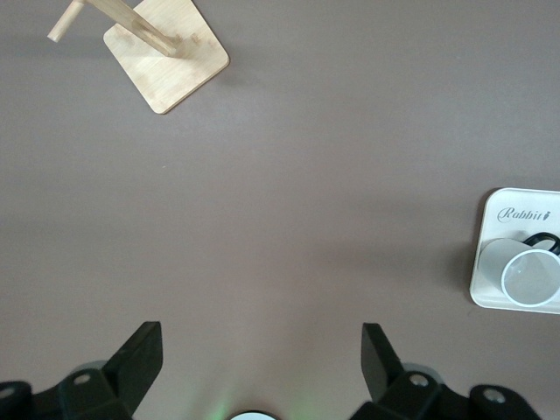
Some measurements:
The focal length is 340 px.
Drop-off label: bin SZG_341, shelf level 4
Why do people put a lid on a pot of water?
So it boils faster
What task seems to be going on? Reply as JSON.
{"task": "possibly moving a mug between a tray and a wooden stand", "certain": false}
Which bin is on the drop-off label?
The bin on the label is SZG_341.
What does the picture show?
A view down onto a grey-brown surface with a wooden stand at the top left, a white mug lying on a white tray at the right, and black robot parts along the bottom edge.
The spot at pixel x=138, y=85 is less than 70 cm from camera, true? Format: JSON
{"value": true}
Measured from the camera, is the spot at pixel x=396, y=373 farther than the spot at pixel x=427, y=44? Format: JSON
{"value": false}
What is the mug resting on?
A white tray
